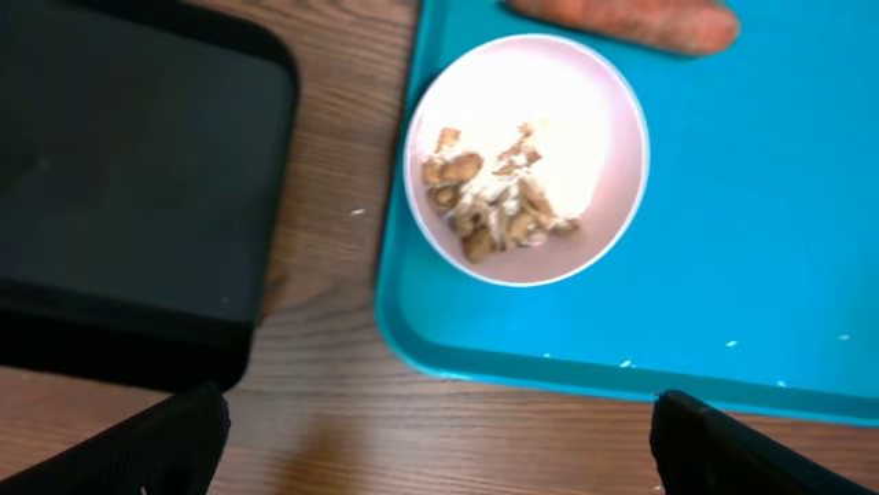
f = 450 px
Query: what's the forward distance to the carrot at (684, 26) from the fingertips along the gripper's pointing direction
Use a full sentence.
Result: Moving straight along its axis, the tool tip reaches the level of the carrot at (684, 26) after 7.4 inches.
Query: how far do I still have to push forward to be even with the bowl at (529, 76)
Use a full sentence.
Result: The approach-axis offset between the TCP and the bowl at (529, 76) is 6.6 inches.
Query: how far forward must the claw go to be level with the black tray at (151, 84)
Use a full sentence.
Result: Counting only the direction the gripper points, the black tray at (151, 84) is ahead of the jaw tips by 6.7 inches.
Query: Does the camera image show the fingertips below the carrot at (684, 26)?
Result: Yes.
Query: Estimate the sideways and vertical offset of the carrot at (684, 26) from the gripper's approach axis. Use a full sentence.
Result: Move the gripper 5.0 inches to the right and 2.9 inches up.
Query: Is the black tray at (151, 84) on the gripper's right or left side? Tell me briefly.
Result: The black tray at (151, 84) lies to the gripper's left.
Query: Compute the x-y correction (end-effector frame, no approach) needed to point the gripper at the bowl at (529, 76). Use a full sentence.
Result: To center the bowl at (529, 76) on the tool axis, the gripper moves 1.8 inches to the right and 2.0 inches up.
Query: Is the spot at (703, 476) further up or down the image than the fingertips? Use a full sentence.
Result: The spot at (703, 476) is further down in the image.
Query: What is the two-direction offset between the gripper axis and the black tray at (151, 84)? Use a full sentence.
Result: The gripper should go 5.8 inches to the left and 1.9 inches up.
